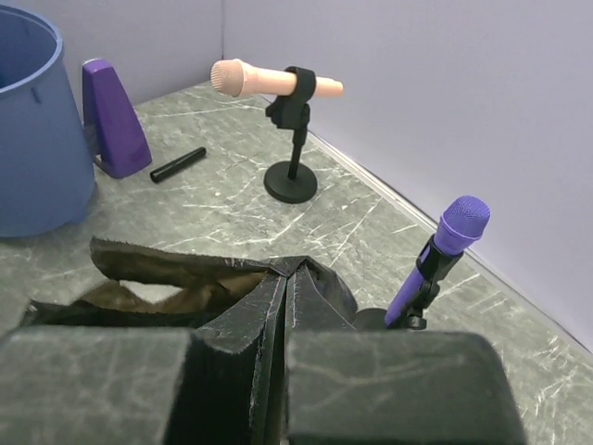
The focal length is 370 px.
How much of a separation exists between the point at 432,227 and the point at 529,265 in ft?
0.614

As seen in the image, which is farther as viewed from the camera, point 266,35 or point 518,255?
point 266,35

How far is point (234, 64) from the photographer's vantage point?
0.481m

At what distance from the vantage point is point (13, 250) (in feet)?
1.868

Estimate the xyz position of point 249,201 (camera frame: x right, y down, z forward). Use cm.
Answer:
(-10.5, -3.7, 71.2)

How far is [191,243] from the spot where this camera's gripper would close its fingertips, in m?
0.519

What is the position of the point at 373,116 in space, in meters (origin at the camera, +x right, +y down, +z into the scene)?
(0.145, -0.215, 0.751)

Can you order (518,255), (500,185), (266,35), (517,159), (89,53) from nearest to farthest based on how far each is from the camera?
(517,159) → (500,185) → (518,255) → (89,53) → (266,35)

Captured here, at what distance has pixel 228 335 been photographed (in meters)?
0.073

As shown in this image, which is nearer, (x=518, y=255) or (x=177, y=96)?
(x=518, y=255)

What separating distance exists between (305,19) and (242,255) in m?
0.498

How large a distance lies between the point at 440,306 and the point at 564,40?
1.418 ft

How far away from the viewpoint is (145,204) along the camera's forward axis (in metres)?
0.666

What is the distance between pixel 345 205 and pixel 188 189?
0.312 meters

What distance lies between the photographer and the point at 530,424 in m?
0.537

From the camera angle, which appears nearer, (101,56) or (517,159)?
(517,159)

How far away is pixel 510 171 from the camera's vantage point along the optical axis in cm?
60.4

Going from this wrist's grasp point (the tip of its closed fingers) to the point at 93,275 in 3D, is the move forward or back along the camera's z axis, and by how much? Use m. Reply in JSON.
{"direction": "forward", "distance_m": 0.416}

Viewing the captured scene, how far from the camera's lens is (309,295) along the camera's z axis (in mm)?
101

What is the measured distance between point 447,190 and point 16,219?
0.734 metres

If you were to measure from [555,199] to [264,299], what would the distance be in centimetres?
63.0

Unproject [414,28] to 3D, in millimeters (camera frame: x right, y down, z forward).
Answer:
(184, -319, 600)

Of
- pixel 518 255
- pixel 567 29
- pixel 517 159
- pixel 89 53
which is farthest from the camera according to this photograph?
pixel 89 53

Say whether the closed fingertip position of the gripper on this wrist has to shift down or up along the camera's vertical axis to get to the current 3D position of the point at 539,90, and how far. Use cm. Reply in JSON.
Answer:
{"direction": "up", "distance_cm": 20.5}

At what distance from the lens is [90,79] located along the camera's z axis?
0.565 meters

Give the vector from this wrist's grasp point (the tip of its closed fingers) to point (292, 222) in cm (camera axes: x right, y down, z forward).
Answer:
(-1.6, -1.4, 54.7)

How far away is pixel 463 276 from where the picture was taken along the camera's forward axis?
0.687m
